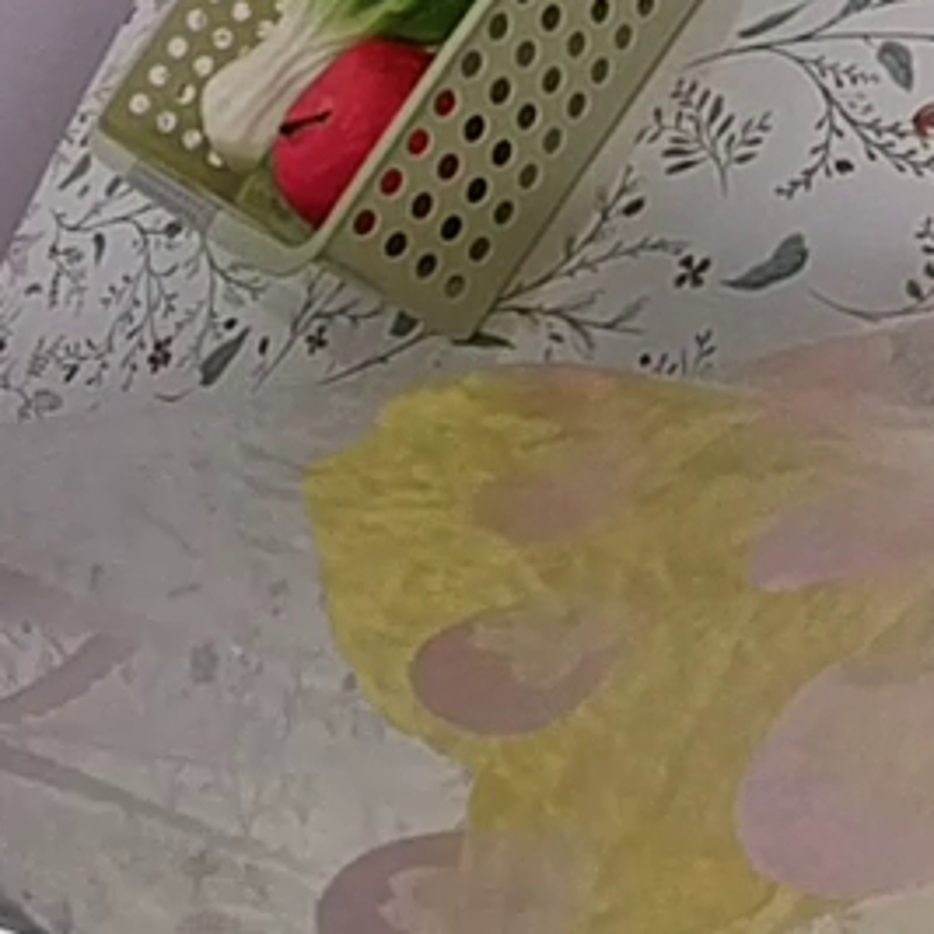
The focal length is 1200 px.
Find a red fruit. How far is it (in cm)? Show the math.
Pixel: (358, 92)
Edges: (285, 198), (392, 42)
Span in pixels = √((392 − 285)² + (198 − 42)²) = 189 px
Actual span ≈ 6.5 cm
Distance from the camera = focal length × actual span ÷ span in pixels = 1200 × 6.5 ÷ 189 = 41.3 cm
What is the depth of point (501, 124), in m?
0.37
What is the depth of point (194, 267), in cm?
53.4
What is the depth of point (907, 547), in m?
0.24
